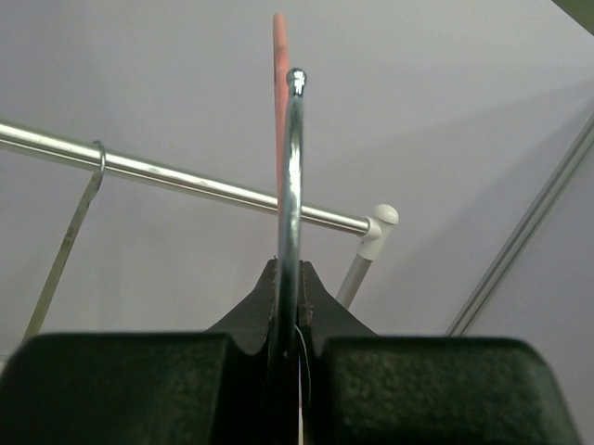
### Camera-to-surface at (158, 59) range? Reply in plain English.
The distance between the lens and the surface at (158, 59) is 499 millimeters.

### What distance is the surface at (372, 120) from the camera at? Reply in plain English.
The estimated depth of the surface at (372, 120) from the camera is 639 millimeters.

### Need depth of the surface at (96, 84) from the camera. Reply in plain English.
The surface at (96, 84) is at a depth of 490 millimeters.

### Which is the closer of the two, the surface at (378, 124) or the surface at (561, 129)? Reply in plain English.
Looking at the surface at (378, 124) and the surface at (561, 129), the camera sits closer to the surface at (378, 124).

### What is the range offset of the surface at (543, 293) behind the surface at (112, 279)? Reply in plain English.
The depth of the surface at (543, 293) exceeds that of the surface at (112, 279) by 183 millimeters.

